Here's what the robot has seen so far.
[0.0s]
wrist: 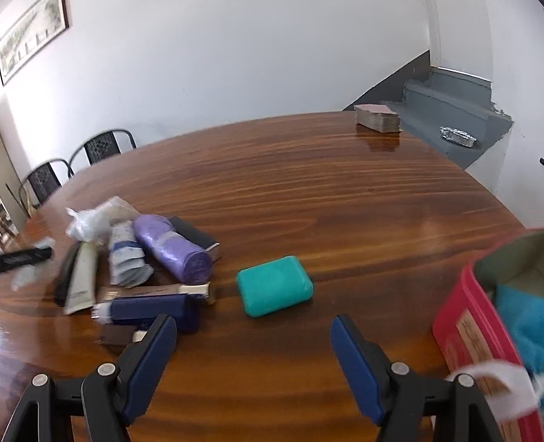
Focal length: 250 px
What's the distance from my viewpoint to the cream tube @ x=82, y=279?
About 20.3 cm

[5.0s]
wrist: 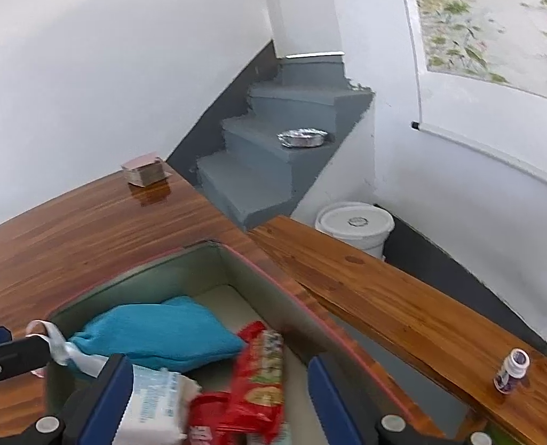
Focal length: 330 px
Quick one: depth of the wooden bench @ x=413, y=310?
About 66.7 cm

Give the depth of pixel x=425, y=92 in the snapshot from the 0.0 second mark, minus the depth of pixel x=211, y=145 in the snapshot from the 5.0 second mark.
-73.9 cm

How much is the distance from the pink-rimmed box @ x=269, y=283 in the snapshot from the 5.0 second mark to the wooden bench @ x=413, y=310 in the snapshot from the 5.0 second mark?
About 54.9 cm

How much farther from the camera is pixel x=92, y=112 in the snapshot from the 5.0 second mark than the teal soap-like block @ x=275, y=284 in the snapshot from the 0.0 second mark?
145.9 cm

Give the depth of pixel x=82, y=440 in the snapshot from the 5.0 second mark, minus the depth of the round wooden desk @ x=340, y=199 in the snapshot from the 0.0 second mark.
-23.2 cm

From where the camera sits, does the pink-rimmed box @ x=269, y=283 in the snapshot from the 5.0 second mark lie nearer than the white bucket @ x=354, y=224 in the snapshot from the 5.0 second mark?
Yes

